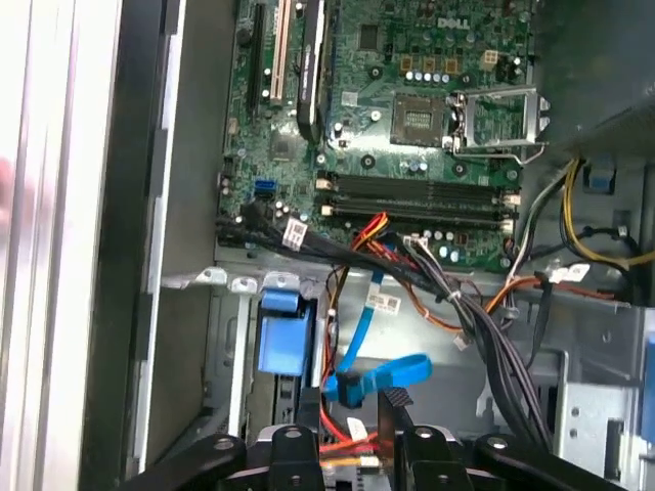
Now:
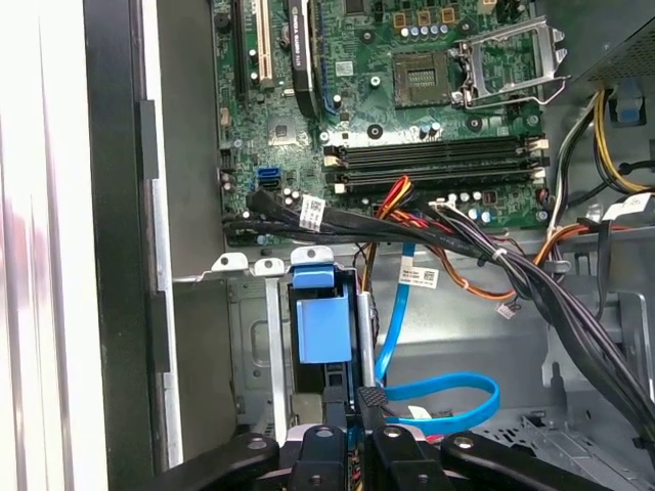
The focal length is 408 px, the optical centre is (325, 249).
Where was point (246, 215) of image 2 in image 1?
[238, 220]
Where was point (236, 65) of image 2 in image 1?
[251, 81]
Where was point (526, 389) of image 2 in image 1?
[466, 415]
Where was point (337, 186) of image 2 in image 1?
[324, 208]
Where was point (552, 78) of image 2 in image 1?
[532, 142]
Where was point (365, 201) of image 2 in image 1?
[348, 224]
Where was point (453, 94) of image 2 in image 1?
[444, 139]
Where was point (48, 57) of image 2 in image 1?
[78, 41]
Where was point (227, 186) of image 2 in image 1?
[225, 191]
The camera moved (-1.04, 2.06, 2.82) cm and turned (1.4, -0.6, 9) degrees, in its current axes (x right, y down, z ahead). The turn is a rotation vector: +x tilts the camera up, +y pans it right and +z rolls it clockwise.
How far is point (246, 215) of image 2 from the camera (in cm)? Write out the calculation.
In image 1: (238, 220)
Lens distortion: small
With the camera's turn undone = (238, 220) rotated by (-1.4, 0.6, -9) degrees = (240, 244)
Disparity in y = 244 - 215 = 29 px
Pixels from centre = 244 - 249 = -5 px
Depth = (focal length * move down - pixels from centre * move ahead) / disparity = (408 * 2.06 - (-5) * 2.82) / 29 = (840.48 - (-14.1)) / 29 = 854.58 / 29 = 29.5 cm
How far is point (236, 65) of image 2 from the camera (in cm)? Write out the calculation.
In image 1: (251, 81)
Lens distortion: small
With the camera's turn undone = (251, 81) rotated by (-1.4, 0.6, -9) degrees = (232, 106)
Disparity in y = 106 - 65 = 41 px
Pixels from centre = 106 - 249 = -143 px
Depth = (focal length * move down - pixels from centre * move ahead) / disparity = (408 * 2.06 - (-143) * 2.82) / 41 = (840.48 - (-403.26)) / 41 = 1243.74 / 41 = 30.3 cm
